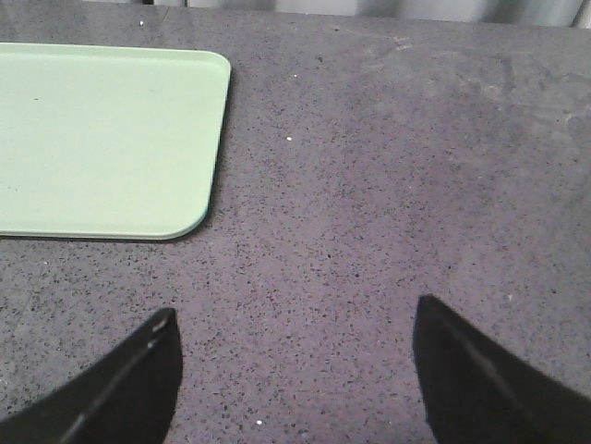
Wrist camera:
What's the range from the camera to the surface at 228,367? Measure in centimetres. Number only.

29.8

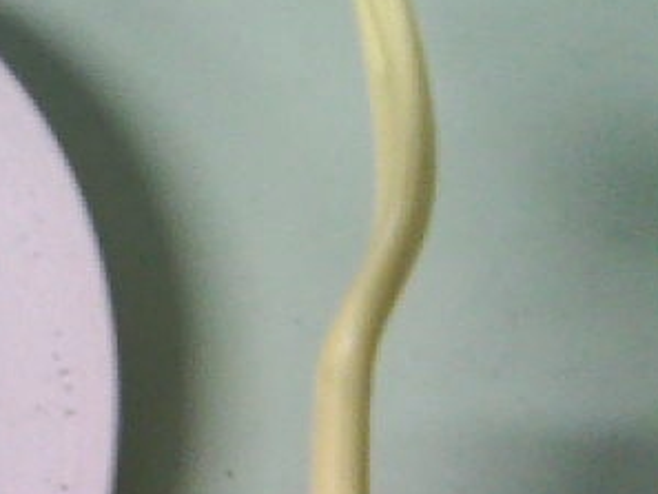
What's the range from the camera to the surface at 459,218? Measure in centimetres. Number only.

20.2

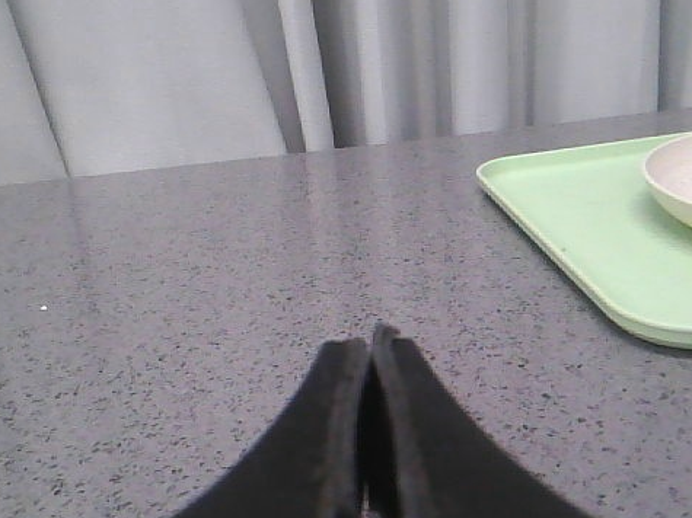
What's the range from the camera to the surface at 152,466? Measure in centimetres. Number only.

26.2

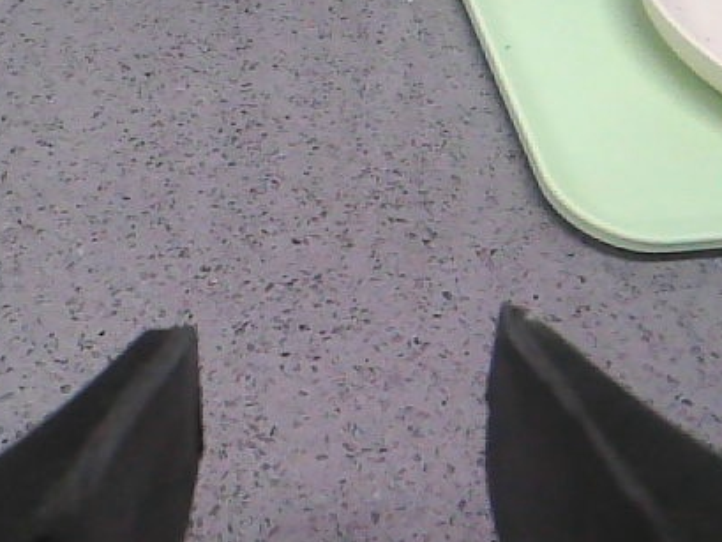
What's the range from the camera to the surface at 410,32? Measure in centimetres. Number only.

36.5

